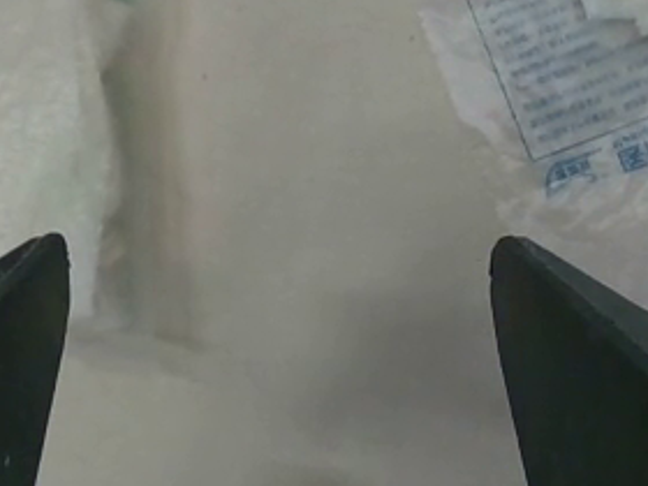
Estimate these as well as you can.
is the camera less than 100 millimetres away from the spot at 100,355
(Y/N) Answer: N
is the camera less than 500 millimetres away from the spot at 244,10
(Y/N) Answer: Y
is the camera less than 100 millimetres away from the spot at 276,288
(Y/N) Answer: N
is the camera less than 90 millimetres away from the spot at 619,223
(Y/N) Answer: N
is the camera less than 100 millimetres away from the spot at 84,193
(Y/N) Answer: N
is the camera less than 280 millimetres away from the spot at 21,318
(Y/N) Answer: Y
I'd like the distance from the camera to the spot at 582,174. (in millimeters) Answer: Approximately 197 millimetres.
